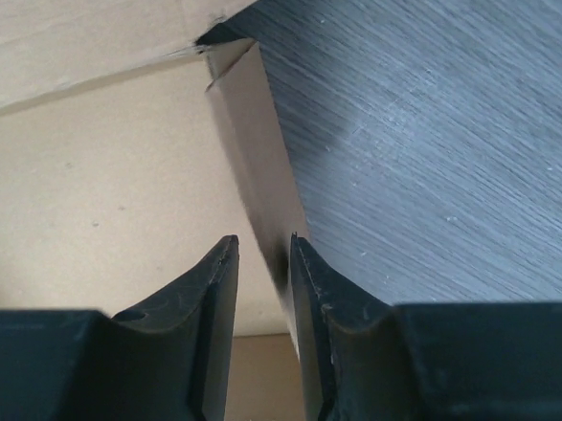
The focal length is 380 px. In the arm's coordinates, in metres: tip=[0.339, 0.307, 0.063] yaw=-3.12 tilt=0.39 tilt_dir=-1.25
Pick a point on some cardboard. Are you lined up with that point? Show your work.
Cardboard: at (106, 181)
Spot straight below the gripper: (273, 187)
Offset right in the picture: about -0.089 m
Offset up in the picture: about -0.002 m
Picture right, in the arm's axes = (cos(yaw), sin(yaw)) = (cos(-3.12), sin(-3.12)) = (-1.000, -0.022)
Picture up, in the arm's axes = (-sin(yaw), cos(yaw)) = (0.022, -1.000)
Move = offset right * picture right + offset up * picture up = -0.089 * (-1.000, -0.022) + (-0.002) * (0.022, -1.000) = (0.089, 0.004) m
Goal = tip + move = (0.339, 0.307) + (0.089, 0.004) = (0.428, 0.311) m
Length of the move = sqrt(0.089^2 + 0.004^2) = 0.089 m
Lined up (within 0.02 m)? 0.089 >= 0.02, so no
